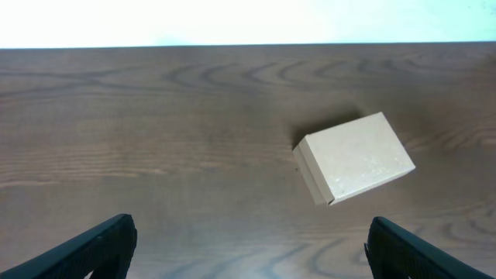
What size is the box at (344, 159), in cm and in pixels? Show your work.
Real size ≈ 21.6 cm
Endpoints: (303, 176), (397, 138)
Apparent size = sqrt((397 - 303)^2 + (176 - 138)^2) = 101 px
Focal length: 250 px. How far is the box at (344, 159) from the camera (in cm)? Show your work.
Depth = focal length * real size / apparent size = 250 * 21.6 / 101 = 53.5 cm
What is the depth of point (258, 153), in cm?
60.1
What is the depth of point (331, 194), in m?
0.475
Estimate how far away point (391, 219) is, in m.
0.576
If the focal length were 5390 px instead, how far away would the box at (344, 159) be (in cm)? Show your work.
Depth = focal length * real size / apparent size = 5390 * 21.6 / 101 = 1152.7 cm
